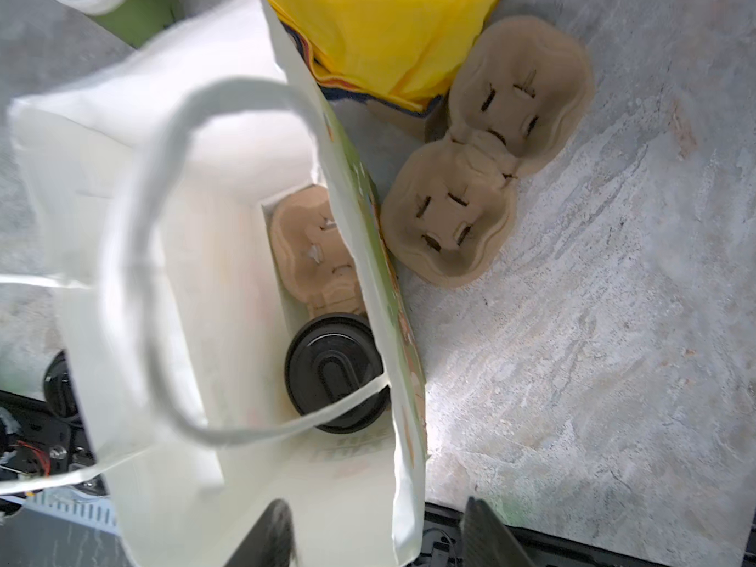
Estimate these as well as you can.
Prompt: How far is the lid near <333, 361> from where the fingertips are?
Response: I estimate 198 millimetres.

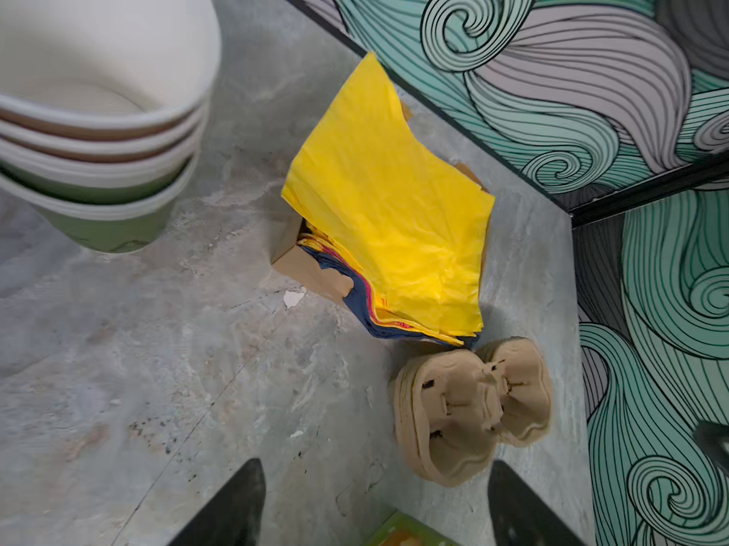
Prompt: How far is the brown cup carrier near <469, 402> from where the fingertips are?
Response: I estimate 273 millimetres.

